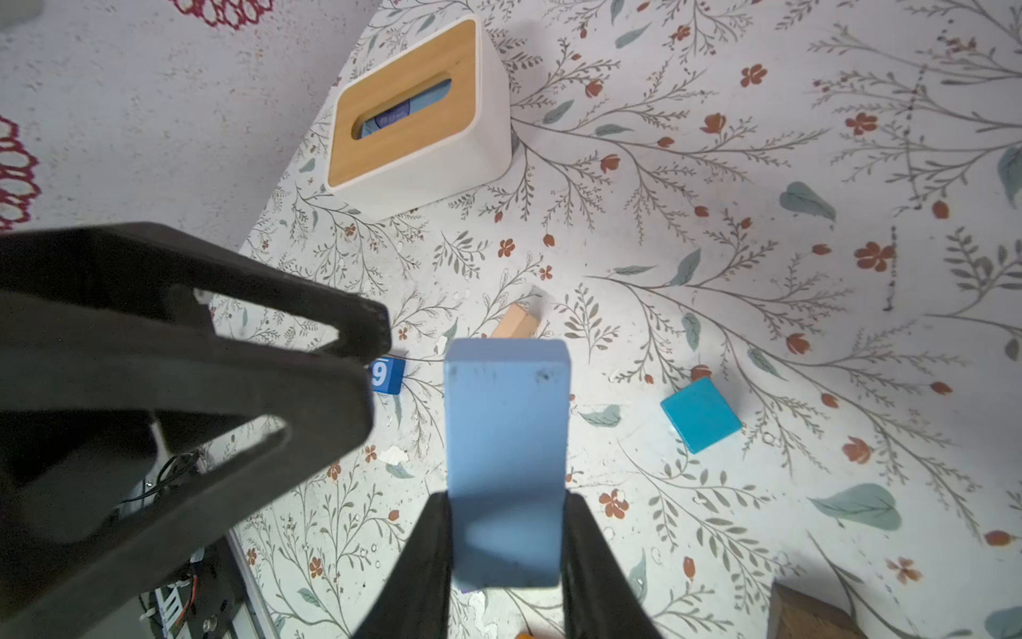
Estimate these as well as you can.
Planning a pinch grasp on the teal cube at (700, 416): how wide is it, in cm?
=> 2.9 centimeters.
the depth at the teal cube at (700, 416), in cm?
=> 19.3 centimeters.
